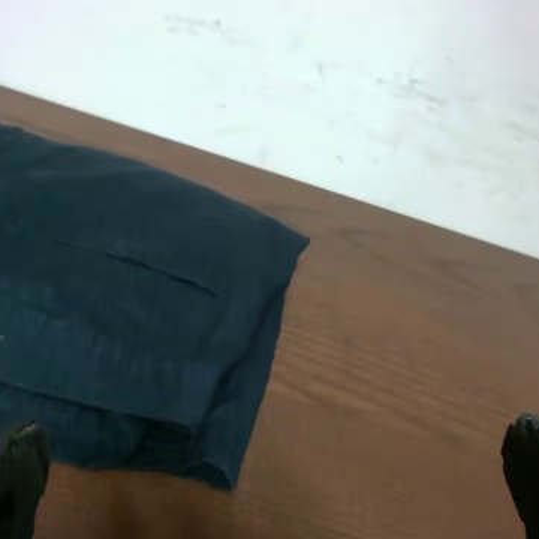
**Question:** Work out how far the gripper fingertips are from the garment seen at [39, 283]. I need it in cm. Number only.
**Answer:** 22.1

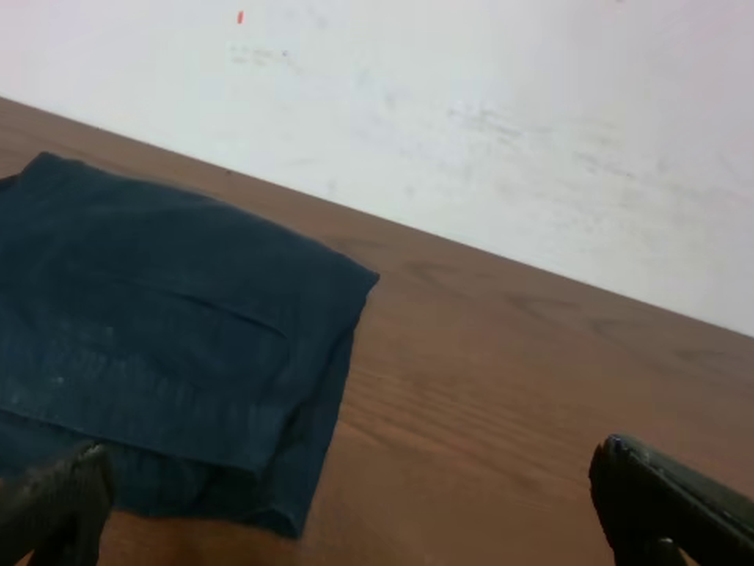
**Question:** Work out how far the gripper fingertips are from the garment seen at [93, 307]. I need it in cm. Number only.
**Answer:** 23.5

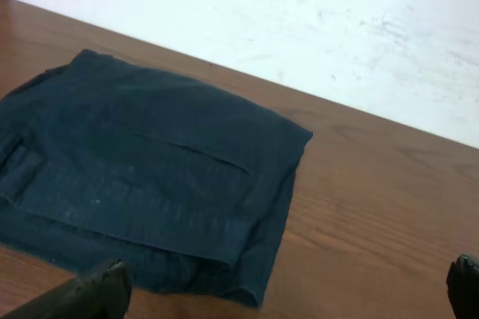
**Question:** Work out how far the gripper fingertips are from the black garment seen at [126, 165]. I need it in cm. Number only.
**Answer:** 22.0

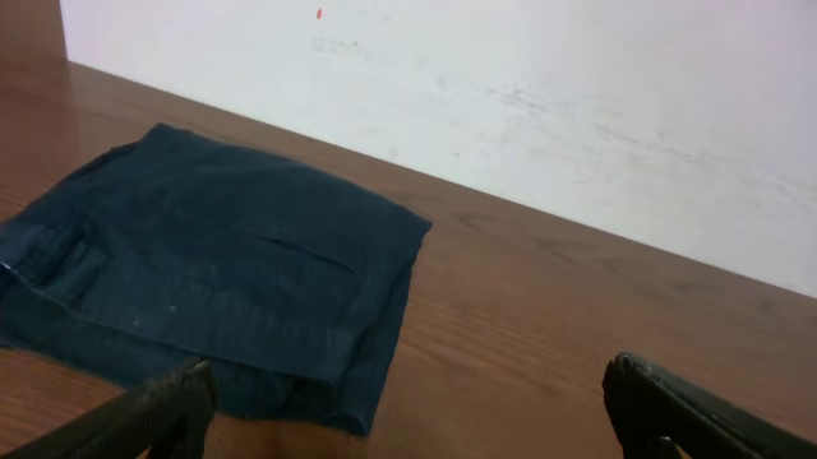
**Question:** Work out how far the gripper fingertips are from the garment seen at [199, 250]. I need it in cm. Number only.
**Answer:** 23.5

